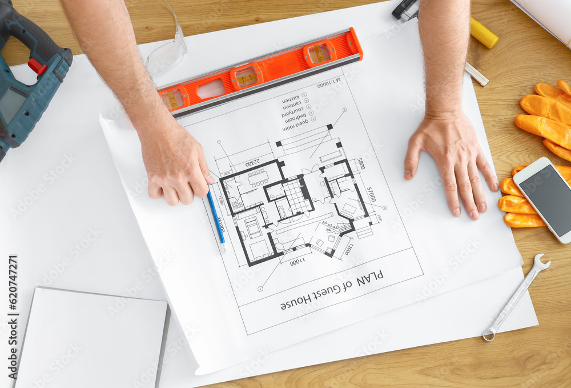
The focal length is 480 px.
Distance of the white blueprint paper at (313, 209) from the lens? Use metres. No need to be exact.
~0.85 metres
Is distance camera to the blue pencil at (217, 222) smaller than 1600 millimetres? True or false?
true
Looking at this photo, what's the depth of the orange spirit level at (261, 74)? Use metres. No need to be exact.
~0.88 metres
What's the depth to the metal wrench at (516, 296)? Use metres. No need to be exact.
~0.84 metres
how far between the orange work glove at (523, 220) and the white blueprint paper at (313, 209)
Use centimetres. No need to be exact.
~37 centimetres
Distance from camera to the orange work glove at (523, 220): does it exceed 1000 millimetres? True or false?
false
